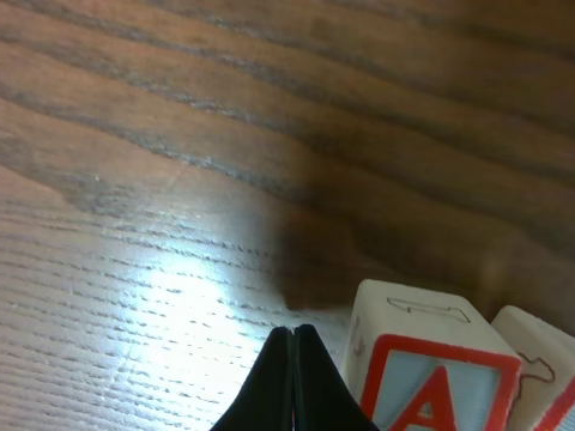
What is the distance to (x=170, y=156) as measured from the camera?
10.3cm

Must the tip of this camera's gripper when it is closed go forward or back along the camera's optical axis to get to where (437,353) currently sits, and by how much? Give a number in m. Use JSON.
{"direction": "back", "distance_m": 0.017}

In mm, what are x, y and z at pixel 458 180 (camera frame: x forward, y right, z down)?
(99, 44, -9)

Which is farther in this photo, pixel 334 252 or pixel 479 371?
pixel 334 252

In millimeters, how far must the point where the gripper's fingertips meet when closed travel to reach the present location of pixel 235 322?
22

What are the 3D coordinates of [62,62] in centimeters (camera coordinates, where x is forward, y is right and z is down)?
(10.0, -5.8, -4.0)

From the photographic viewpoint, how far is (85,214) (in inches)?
4.23

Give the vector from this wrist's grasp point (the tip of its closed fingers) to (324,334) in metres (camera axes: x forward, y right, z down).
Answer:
(0.015, 0.010, -0.001)

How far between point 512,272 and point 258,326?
7.0 cm

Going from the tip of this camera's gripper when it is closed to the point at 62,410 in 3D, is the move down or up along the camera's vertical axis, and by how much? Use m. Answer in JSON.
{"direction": "down", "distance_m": 0.026}

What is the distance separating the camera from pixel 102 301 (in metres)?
0.11

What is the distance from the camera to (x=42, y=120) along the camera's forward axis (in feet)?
0.34

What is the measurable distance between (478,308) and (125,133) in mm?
106

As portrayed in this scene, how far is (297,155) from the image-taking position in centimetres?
10.1

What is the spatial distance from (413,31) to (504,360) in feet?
0.25

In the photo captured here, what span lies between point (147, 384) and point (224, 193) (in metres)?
0.06

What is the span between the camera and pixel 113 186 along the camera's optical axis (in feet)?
0.35

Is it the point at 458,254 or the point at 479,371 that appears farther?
the point at 458,254

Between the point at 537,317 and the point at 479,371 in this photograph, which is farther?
the point at 537,317

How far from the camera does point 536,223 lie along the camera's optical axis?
0.10m

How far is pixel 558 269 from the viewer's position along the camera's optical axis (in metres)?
0.10

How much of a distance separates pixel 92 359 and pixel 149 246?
0.04 m

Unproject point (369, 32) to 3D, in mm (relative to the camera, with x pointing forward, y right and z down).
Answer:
(94, 20, -45)

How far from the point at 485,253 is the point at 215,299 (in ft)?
0.24

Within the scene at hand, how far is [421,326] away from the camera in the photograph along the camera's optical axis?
3.27 inches
